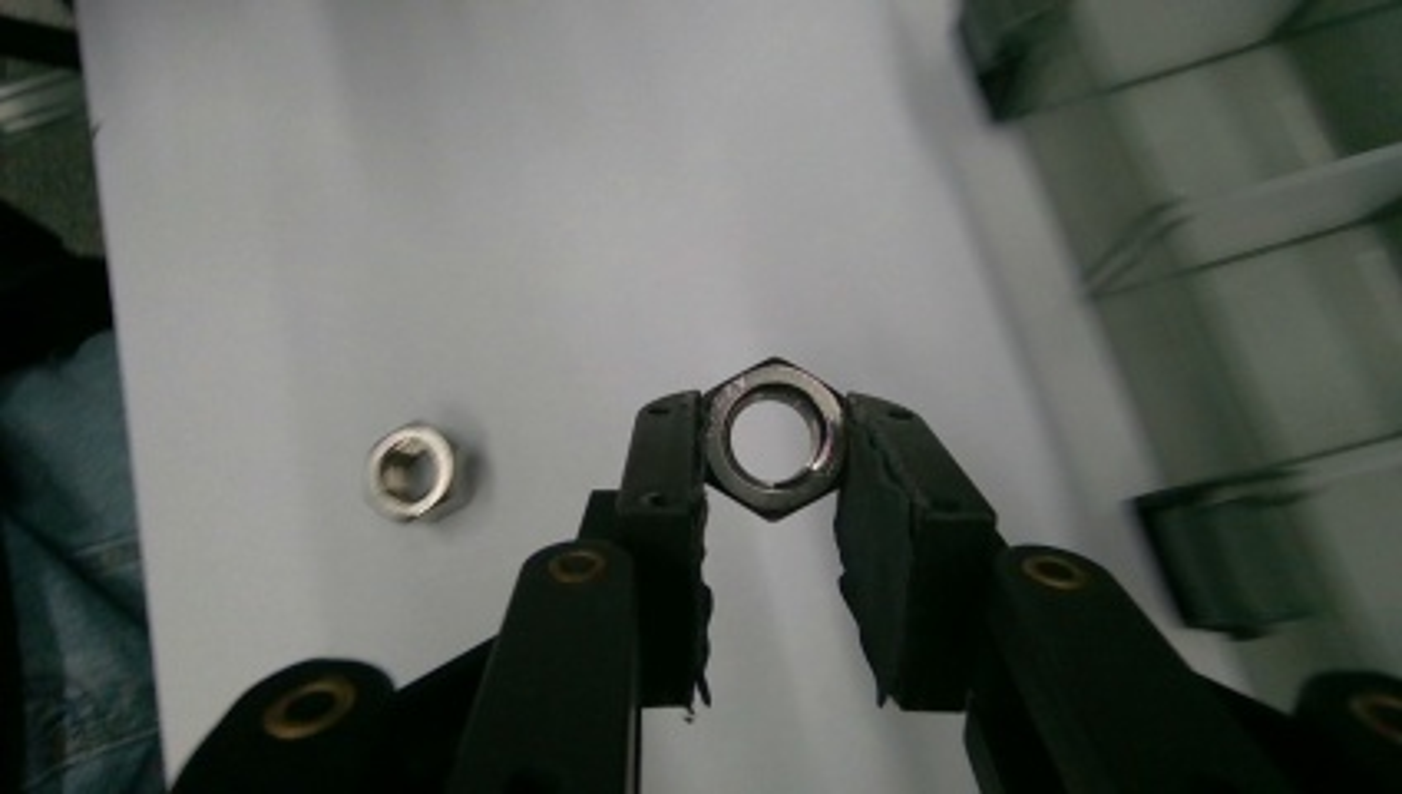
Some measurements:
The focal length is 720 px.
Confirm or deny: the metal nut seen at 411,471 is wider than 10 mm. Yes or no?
Yes
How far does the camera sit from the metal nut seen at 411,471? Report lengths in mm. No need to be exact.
173 mm
